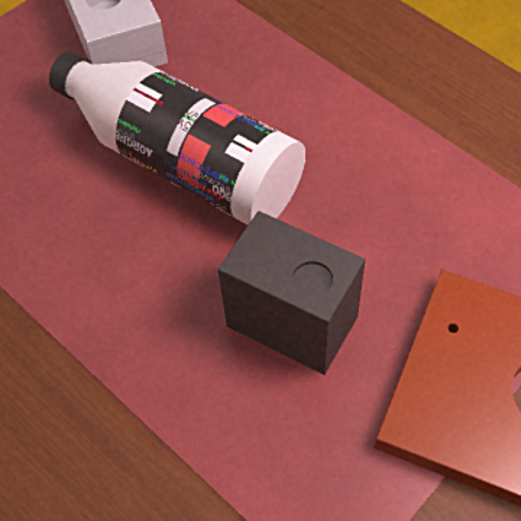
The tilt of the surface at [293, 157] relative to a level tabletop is 90 degrees.
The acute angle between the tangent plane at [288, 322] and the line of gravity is 0 degrees.
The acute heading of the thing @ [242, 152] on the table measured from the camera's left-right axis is 35 degrees.
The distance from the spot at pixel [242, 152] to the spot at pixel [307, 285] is 0.10 m.
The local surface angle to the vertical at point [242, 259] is 90 degrees.
